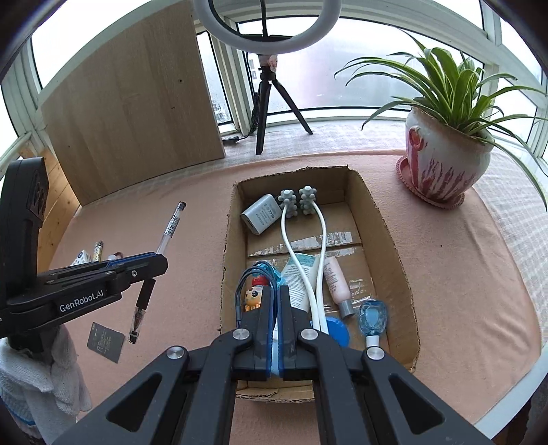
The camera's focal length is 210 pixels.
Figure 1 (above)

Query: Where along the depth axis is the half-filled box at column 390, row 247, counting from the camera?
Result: 194 millimetres.
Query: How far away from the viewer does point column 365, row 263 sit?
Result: I'd say 249 millimetres.
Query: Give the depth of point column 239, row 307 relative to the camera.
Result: The depth is 209 millimetres.
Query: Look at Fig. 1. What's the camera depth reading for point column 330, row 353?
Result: 66 millimetres from the camera.
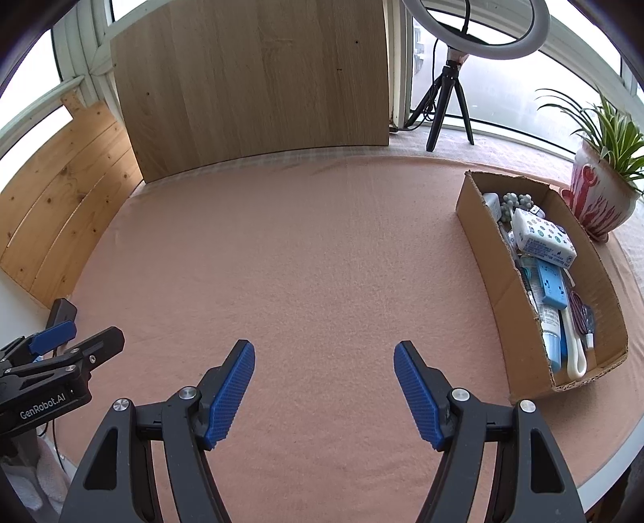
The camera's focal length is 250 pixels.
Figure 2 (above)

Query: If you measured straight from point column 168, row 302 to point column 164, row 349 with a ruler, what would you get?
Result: roughly 61 millimetres
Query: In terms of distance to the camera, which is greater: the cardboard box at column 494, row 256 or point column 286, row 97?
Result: That would be point column 286, row 97.
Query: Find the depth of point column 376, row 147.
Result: It's roughly 411 millimetres from the lens.
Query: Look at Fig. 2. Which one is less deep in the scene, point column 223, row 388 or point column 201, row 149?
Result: The nearer one is point column 223, row 388.
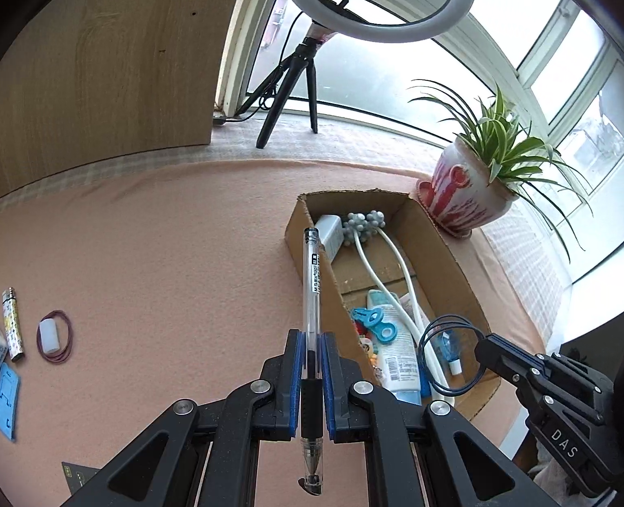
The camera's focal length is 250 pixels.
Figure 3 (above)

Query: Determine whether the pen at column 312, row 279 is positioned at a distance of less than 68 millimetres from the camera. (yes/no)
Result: no
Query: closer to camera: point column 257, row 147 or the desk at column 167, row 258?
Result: Should be the desk at column 167, row 258.
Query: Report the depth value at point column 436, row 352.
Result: Roughly 246 millimetres from the viewpoint.
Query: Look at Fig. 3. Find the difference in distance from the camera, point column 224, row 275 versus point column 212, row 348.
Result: Around 43 millimetres deeper.
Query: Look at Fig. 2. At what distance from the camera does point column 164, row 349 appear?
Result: Close to 222 millimetres.
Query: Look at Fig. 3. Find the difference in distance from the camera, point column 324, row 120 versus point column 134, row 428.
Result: 389 millimetres.
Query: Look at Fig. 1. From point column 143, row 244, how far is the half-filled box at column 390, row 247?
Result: They're about 385 millimetres apart.
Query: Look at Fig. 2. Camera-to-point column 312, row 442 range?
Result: Close to 168 millimetres.
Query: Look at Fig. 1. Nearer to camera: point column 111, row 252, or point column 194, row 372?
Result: It's point column 194, row 372.
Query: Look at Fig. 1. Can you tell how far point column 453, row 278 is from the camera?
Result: Point column 453, row 278 sits about 211 millimetres away.
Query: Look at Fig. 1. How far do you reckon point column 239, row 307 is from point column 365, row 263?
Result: Around 163 millimetres.
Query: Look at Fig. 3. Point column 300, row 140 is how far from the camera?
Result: I'd estimate 424 millimetres.
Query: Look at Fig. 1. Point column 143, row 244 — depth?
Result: Roughly 333 millimetres from the viewpoint.
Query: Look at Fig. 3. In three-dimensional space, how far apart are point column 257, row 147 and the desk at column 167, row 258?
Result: Estimated: 237 millimetres.
